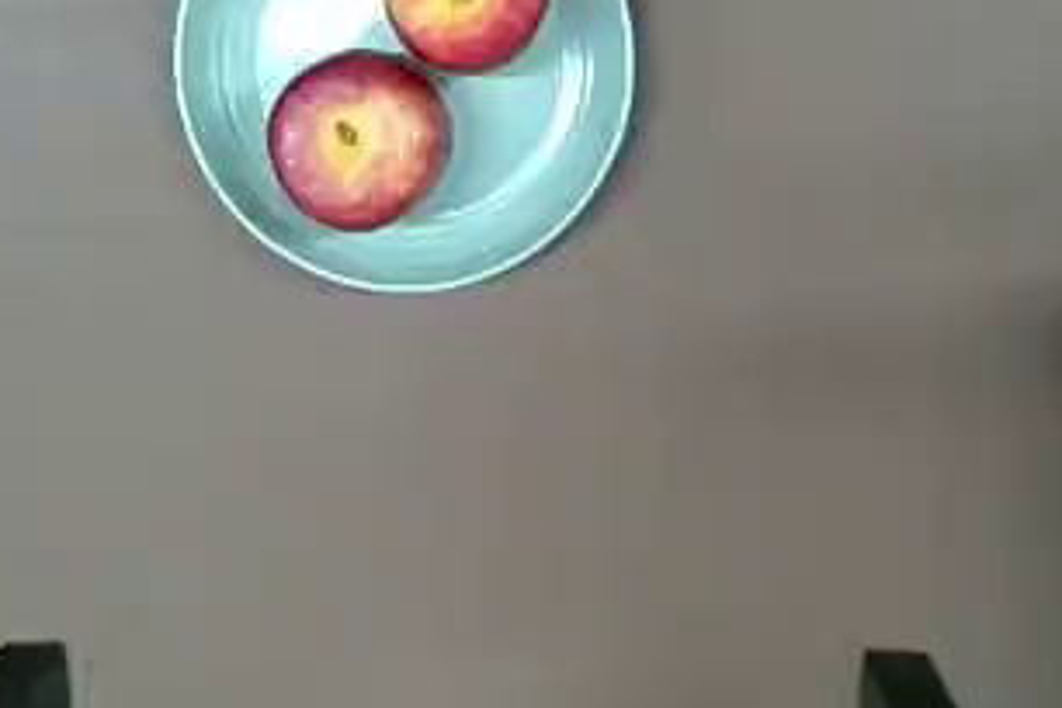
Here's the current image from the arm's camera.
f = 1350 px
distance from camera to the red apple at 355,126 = 0.545 meters
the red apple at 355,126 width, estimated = 0.074 meters
